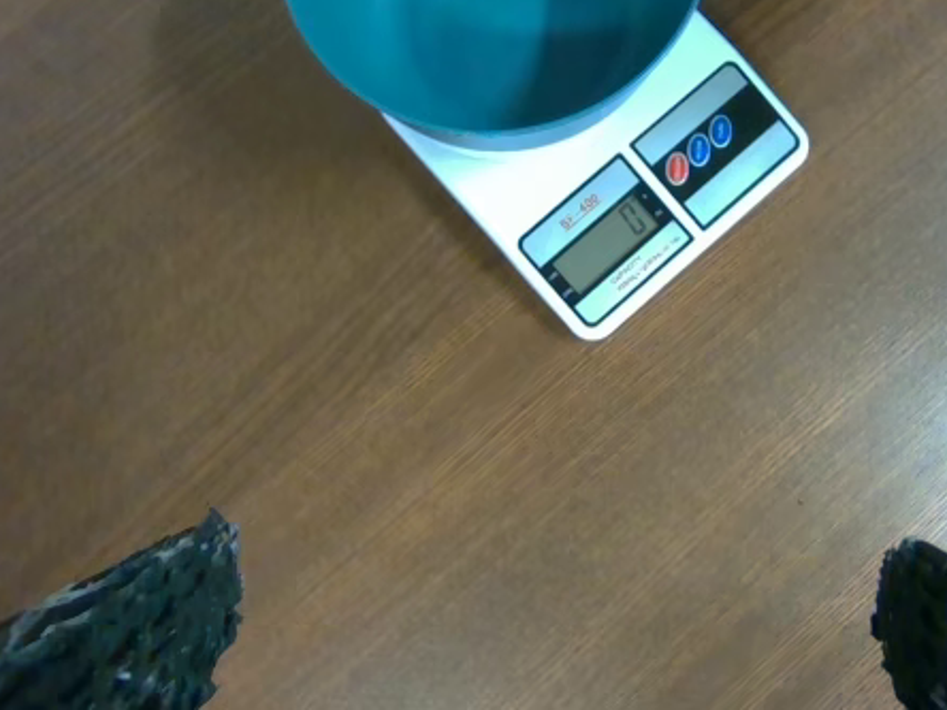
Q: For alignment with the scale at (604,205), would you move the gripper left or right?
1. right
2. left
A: 1.
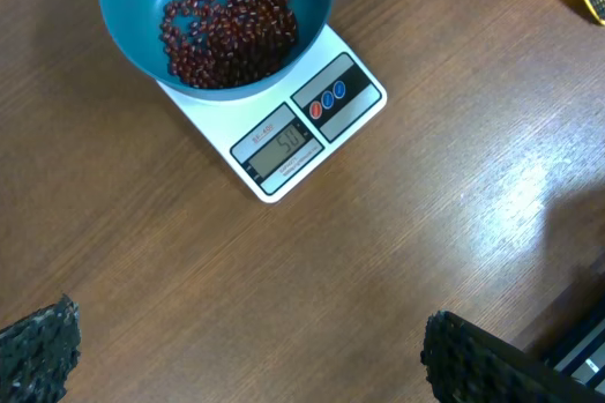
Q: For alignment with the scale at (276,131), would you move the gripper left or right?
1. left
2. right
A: 2.
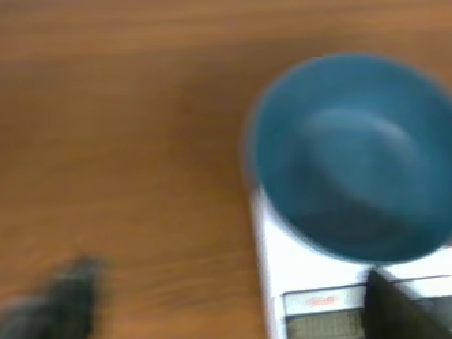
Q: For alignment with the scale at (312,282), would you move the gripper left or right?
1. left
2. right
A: 2.
